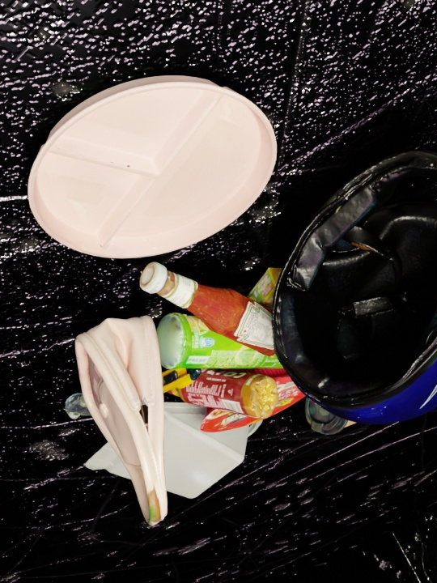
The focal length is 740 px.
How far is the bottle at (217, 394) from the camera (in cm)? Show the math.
Opposite edges: (171, 392), (271, 414)
Physical size across the line of sight ≈ 14.1 cm
Apparent size = √((271 - 171)² + (414 - 392)²) = 102 px
Depth = focal length · physical size / apparent size = 740 · 14.1 / 102 = 102.3 cm
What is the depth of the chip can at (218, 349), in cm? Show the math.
Opposite edges: (159, 356), (275, 356)
Physical size across the line of sight ≈ 15.4 cm
Apparent size = 275 - 159 = 116 px
Depth = focal length · physical size / apparent size = 740 · 15.4 / 116 = 98.2 cm
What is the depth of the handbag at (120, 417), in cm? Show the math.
Opposite edges: (123, 318), (150, 525)
Physical size across the line of sight ≈ 25.4 cm
Apparent size = √((150 - 123)² + (525 - 318)²) = 209 px
Depth = focal length · physical size / apparent size = 740 · 25.4 / 209 = 89.9 cm
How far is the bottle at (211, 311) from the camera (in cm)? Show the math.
Opposite edges: (141, 271), (273, 337)
Physical size across the line of sight ≈ 17.5 cm
Apparent size = √((273 - 141)² + (337 - 271)²) = 148 px
Depth = focal length · physical size / apparent size = 740 · 17.5 / 148 = 87.5 cm
